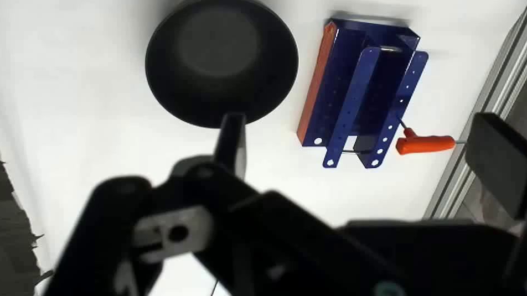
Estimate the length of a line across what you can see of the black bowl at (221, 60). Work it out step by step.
Physical span ~ 17.7 cm
Opposite edges: (171, 13), (270, 111)
Apparent span = sqrt((270 - 171)**2 + (111 - 13)**2) = 139 px
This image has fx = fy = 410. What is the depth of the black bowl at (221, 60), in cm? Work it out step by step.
Distance = focal length * physical span / apparent span = 410 * 17.7 / 139 = 52.2 cm
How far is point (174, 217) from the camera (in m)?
0.111
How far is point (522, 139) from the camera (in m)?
0.136
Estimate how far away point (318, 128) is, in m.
0.634
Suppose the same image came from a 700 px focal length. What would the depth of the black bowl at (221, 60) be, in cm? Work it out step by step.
Distance = focal length * physical span / apparent span = 700 * 17.7 / 139 = 89.1 cm
